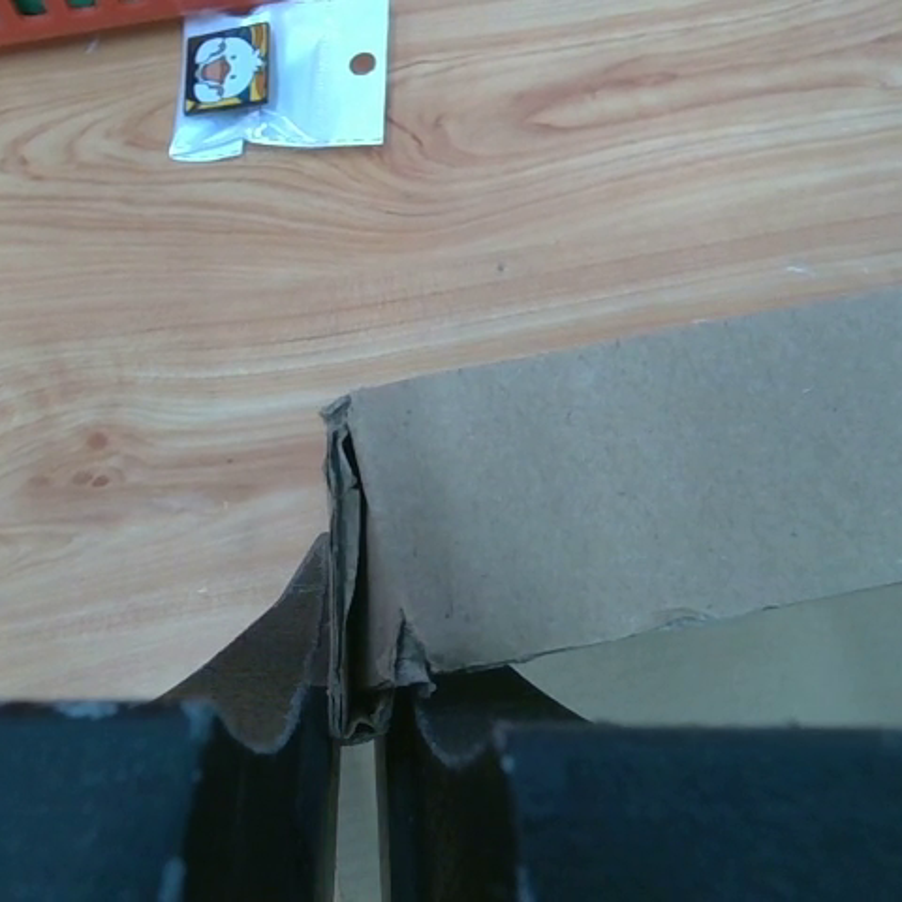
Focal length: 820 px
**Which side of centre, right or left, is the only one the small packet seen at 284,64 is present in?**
left

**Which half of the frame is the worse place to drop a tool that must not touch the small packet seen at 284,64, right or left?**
left

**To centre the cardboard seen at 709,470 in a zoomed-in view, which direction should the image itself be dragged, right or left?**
left

